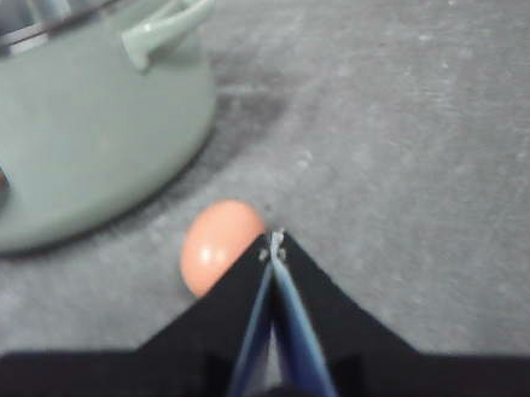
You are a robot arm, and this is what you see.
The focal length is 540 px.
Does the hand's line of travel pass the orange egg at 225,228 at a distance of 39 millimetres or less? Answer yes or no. no
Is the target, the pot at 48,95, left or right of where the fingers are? left
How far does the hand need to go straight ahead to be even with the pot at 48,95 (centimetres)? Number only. 17.1
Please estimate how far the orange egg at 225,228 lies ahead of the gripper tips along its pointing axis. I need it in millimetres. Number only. 132
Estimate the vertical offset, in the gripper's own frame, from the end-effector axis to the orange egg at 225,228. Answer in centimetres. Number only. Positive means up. -7.2
